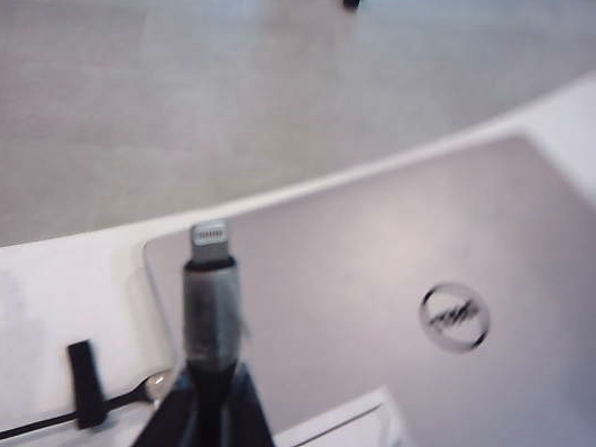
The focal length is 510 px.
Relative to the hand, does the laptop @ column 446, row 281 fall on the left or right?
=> Confirmed: right.
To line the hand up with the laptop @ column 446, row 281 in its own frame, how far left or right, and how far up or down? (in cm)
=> Go 12.3 cm right and 13.5 cm down.
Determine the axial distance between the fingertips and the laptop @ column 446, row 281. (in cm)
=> 18.9 cm.
